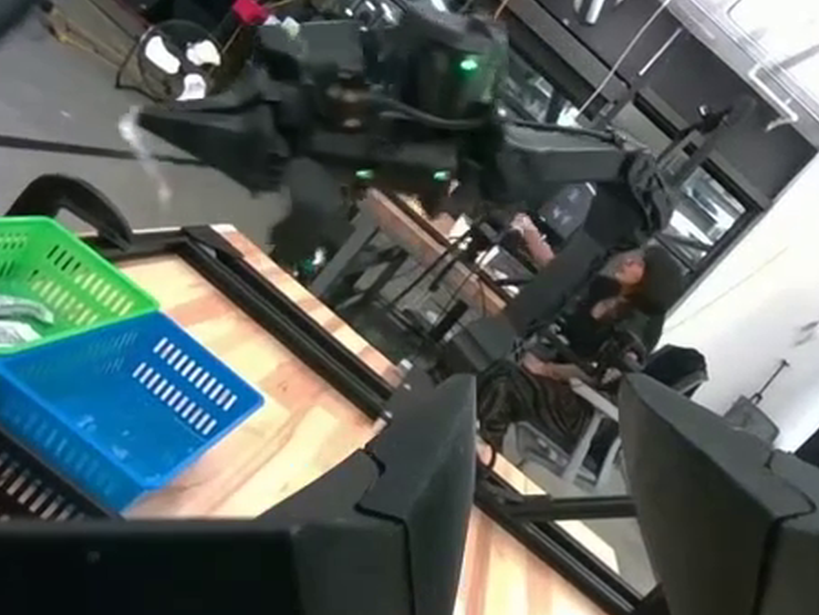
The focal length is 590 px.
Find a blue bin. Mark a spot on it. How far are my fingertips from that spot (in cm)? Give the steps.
Where the fingertips would meet: pixel (553, 405), depth ≈ 11.0 cm
Blue bin: pixel (119, 398), depth ≈ 43.9 cm
Ahead = object depth - fingertip depth = 43.9 - 11.0 = 32.9 cm
Right of the fingertips ≈ -29.3 cm
Down from the fingertips ≈ 5.4 cm
Total distance = sqrt(ahead^2 + right^2 + down^2) = sqrt(32.9^2 + (-29.3)^2 + 5.4^2) = 44.4 cm
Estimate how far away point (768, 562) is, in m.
0.060
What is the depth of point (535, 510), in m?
0.708
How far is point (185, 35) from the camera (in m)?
3.525
